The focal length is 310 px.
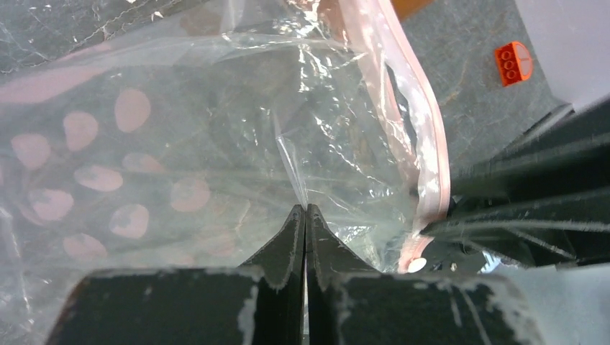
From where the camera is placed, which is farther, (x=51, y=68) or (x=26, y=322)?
(x=51, y=68)

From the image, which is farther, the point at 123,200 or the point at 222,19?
the point at 222,19

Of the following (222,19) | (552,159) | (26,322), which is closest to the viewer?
(552,159)

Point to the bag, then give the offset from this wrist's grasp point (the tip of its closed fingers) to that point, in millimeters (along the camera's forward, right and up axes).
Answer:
(216, 144), offset (160, -91, 48)

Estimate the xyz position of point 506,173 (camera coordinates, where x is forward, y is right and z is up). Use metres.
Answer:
(0.145, 0.093, 0.000)

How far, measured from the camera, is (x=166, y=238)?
11.15 inches

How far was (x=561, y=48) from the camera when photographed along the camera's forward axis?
0.558 m

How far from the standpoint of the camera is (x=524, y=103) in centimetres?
53.5

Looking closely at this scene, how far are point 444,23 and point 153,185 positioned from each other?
460 millimetres

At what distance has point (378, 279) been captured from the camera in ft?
0.108

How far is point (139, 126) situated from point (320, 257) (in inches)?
10.30

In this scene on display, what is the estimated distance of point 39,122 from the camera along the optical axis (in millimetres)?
252

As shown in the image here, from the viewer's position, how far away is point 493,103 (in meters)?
0.498

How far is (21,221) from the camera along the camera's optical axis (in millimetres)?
241

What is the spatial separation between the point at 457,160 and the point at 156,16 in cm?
41.5

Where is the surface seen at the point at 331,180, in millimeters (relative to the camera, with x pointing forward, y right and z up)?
(328, 22, -8)

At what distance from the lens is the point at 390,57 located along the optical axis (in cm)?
14.6

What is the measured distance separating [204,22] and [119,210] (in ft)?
0.659
